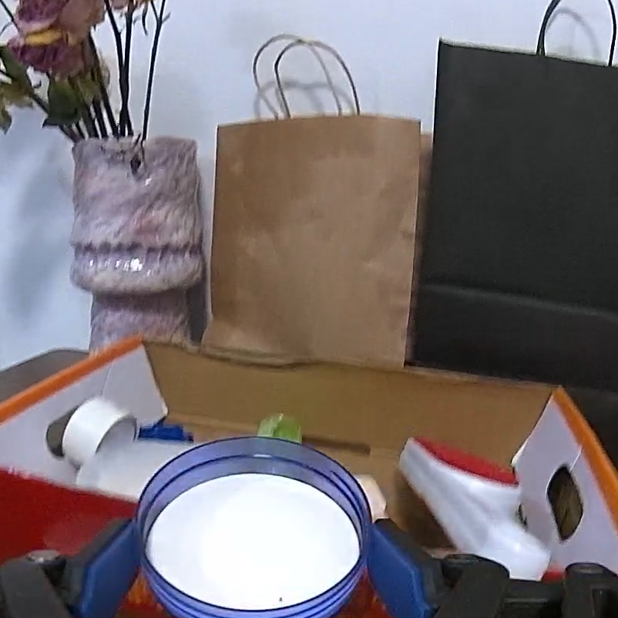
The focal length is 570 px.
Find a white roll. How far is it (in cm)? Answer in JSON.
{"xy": [96, 424], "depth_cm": 32.6}
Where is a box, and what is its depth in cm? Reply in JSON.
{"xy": [15, 498], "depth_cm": 24.2}
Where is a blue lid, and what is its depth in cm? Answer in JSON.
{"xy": [237, 456], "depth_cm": 16.3}
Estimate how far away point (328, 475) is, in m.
0.160
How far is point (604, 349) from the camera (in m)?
0.382
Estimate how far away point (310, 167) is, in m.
0.479
